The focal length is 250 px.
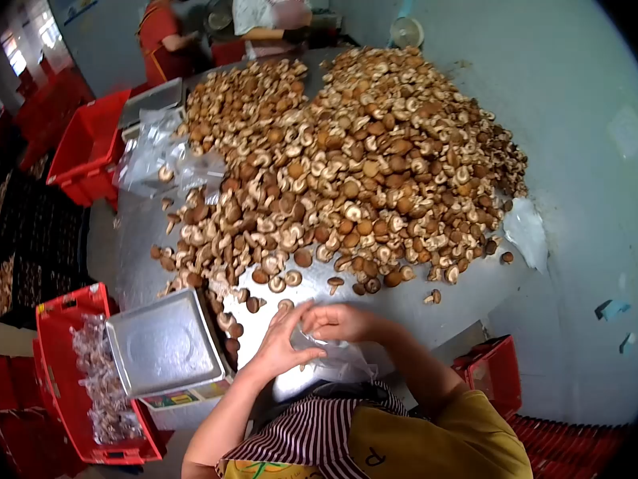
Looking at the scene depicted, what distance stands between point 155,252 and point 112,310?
0.884 feet

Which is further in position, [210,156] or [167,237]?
[210,156]

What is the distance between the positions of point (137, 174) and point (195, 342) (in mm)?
709

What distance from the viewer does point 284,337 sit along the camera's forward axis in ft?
1.24

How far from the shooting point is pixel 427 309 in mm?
686

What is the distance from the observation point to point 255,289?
2.208ft

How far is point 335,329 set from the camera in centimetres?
39.0

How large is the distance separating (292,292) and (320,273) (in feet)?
0.32

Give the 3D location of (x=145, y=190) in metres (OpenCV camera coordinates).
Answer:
(-0.649, -0.184, 0.741)

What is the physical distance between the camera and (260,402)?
549 mm

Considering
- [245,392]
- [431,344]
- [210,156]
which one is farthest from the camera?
[210,156]

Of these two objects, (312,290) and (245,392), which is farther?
(312,290)

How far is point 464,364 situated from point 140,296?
1696 millimetres

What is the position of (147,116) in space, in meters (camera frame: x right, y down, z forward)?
(-0.719, -0.527, 0.754)

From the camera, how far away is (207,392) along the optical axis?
0.51 m

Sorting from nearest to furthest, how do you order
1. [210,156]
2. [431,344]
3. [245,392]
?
[245,392]
[431,344]
[210,156]

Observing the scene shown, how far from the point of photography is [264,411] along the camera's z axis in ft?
1.78

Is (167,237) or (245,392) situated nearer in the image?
(245,392)

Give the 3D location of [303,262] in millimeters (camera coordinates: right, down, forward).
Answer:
(-42, 64, 681)

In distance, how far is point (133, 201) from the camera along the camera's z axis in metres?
0.72

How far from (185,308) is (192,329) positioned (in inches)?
2.20

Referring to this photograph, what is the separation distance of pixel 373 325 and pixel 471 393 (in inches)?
8.01

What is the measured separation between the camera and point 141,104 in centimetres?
80.0
